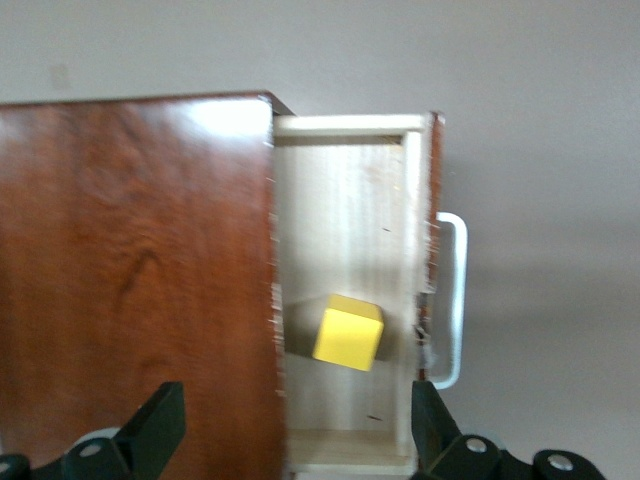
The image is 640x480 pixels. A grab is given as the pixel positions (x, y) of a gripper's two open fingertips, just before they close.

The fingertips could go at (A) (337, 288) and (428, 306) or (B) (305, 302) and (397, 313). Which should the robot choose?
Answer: B

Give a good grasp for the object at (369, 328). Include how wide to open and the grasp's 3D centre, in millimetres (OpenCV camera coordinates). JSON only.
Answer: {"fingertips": [[310, 317], [384, 336]], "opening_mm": 72, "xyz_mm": [23, 78, 367]}

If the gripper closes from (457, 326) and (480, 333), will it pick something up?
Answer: No

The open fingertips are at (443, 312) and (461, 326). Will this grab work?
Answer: Yes

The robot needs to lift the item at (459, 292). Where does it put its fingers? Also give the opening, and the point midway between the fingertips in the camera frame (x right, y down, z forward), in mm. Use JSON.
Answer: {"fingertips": [[444, 311], [468, 317]], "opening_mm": 31, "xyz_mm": [169, 89, 491]}

